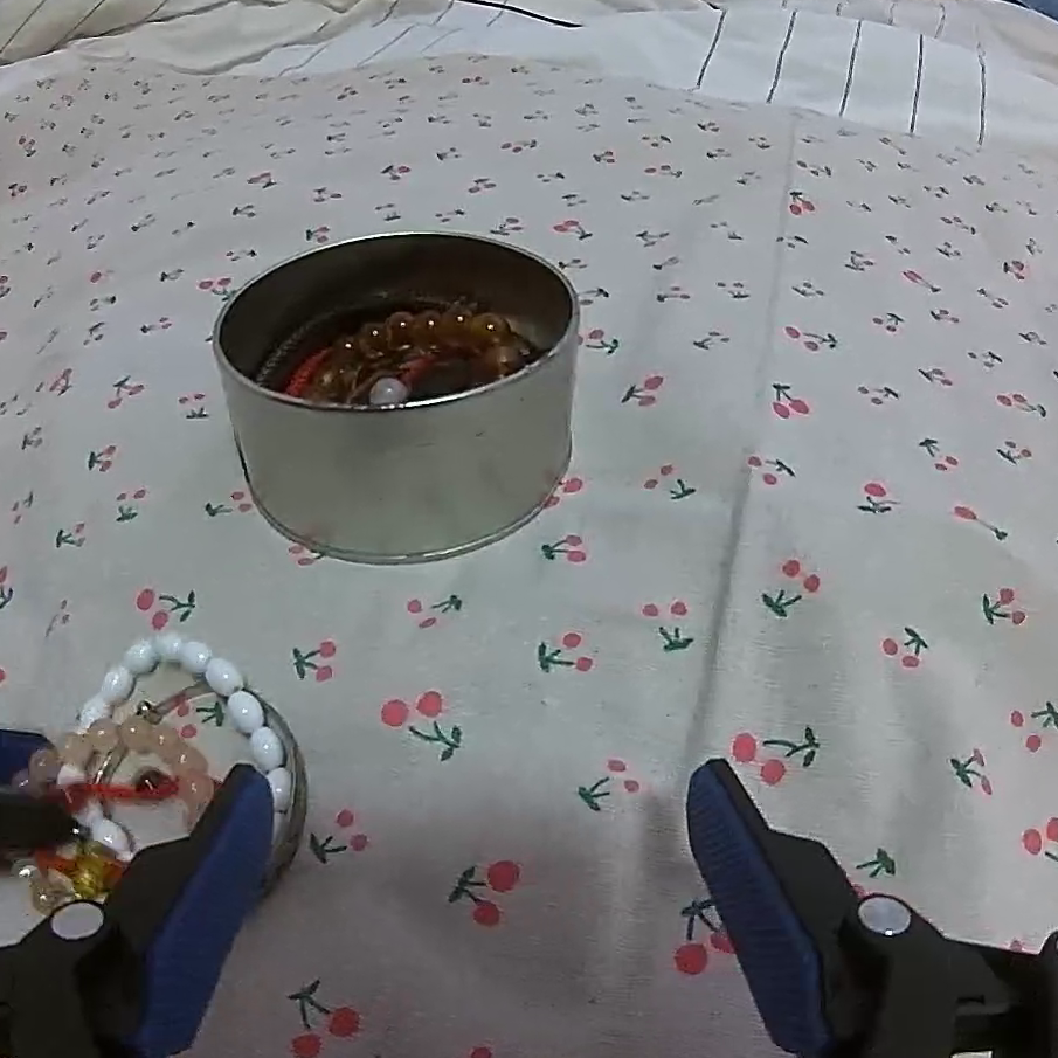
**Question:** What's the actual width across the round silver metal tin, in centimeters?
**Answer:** 8.7

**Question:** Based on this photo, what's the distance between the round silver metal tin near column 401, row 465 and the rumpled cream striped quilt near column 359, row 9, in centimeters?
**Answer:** 72.7

